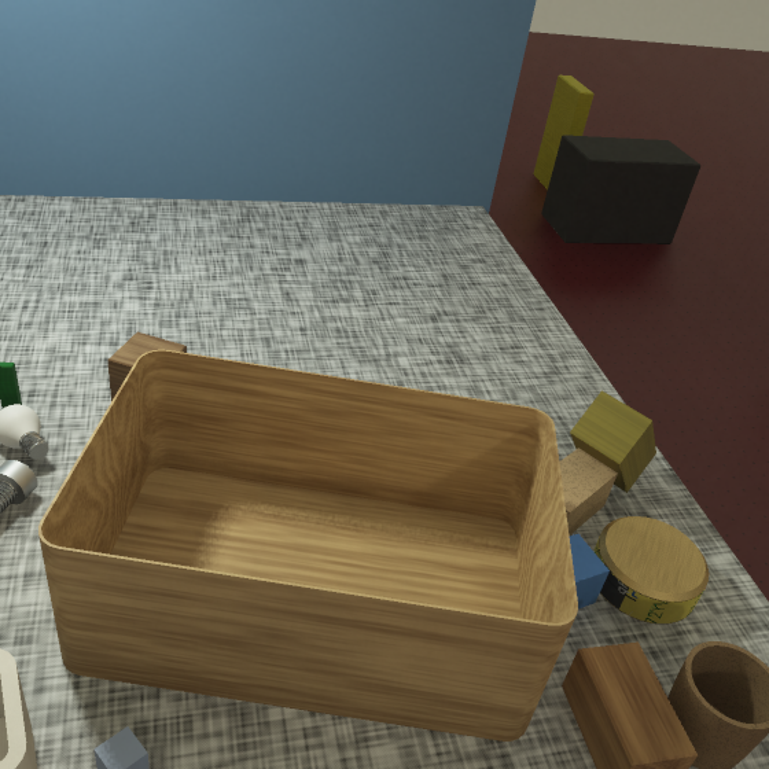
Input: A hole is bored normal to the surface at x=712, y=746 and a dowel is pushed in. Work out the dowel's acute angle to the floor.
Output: 4°
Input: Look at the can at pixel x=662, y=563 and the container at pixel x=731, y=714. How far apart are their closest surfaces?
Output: 5.4 cm
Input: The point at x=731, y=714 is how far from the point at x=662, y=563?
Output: 11.3 cm
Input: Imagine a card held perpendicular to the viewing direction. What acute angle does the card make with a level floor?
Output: 53°
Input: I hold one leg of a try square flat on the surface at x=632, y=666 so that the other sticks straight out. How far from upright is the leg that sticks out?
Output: 0°
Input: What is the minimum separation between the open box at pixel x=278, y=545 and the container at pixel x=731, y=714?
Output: 8.8 cm
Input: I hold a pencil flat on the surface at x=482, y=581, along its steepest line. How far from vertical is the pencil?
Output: 90°
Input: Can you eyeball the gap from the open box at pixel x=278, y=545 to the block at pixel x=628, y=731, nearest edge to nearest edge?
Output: 2.5 cm
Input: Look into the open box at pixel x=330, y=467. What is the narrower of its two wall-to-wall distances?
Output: 19.5 cm
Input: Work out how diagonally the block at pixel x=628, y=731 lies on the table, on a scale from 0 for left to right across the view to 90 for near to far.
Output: 78°
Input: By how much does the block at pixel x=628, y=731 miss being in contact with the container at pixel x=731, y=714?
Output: 1.0 cm
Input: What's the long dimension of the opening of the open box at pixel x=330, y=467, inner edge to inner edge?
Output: 30.7 cm
